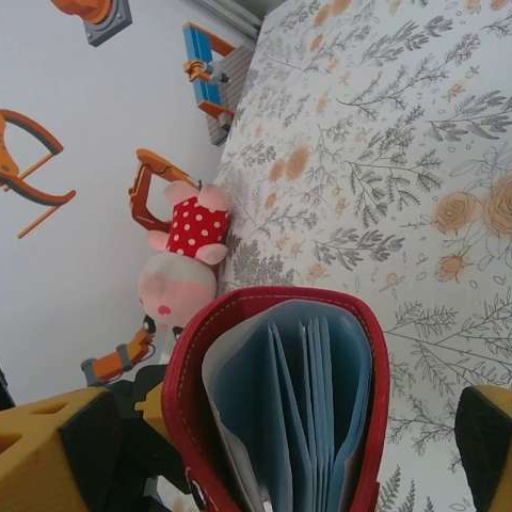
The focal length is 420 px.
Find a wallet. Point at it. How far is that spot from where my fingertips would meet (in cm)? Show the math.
Where the fingertips would meet: pixel (288, 408), depth ≈ 9.4 cm
Wallet: pixel (276, 388), depth ≈ 10.3 cm
Ahead = object depth - fingertip depth = 10.3 - 9.4 = 0.9 cm
Right of the fingertips ≈ -0.3 cm
Down from the fingertips ≈ -0.1 cm
Straight-line distance = √(ahead² + right² + down²) = √(0.9² + (-0.3)² + (-0.1)²) = 1.0 cm
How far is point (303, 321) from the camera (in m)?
0.116
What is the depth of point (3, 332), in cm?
59.4
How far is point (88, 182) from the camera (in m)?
0.639
